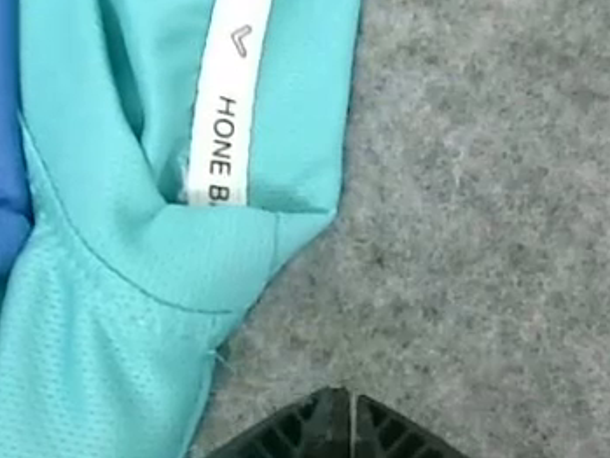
Q: Where along the depth axis is the surface at 152,145, counting from the camera in inches? Reply in plain English.
A: Looks like 5.8 in.
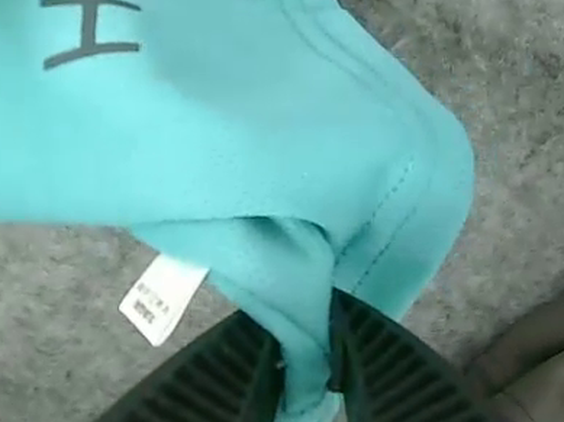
Q: Where along the depth axis is the surface at 28,289, counting from the camera in inches? Reply in plain English.
A: Looks like 10.5 in.
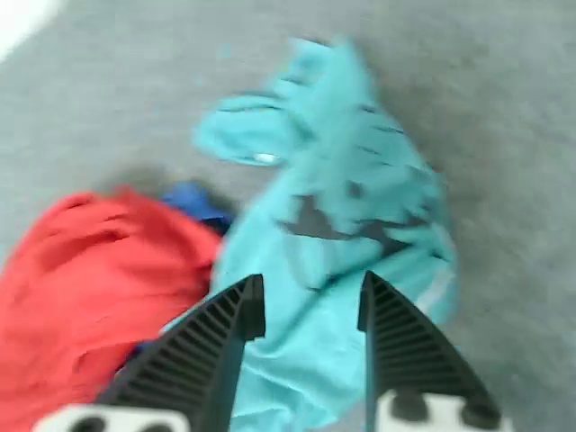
Q: Where along the depth axis is the blue shirt at pixel 193,201, counting from the camera in inches? Reply in plain English.
A: Looks like 11.9 in.
